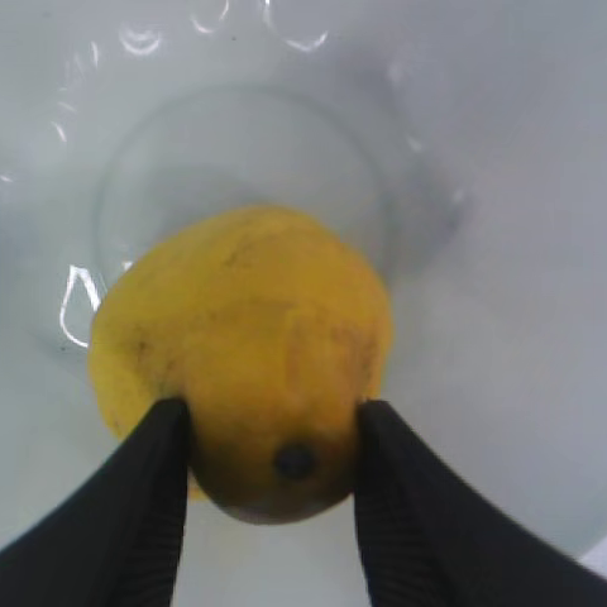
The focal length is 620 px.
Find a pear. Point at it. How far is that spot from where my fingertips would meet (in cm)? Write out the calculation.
Where the fingertips would meet: pixel (272, 446), depth ~ 12.0 cm
Pear: pixel (245, 359), depth ~ 10.7 cm
Ahead = object depth - fingertip depth = 10.7 - 12.0 = -1.3 cm
Right of the fingertips ~ -0.5 cm
Down from the fingertips ~ -1.8 cm
Straight-line distance = sqrt(ahead**2 + right**2 + down**2) = sqrt((-1.3)**2 + (-0.5)**2 + (-1.8)**2) = 2.3 cm
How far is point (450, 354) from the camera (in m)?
0.181
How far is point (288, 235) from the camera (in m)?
0.135
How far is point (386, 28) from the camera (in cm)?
18.0
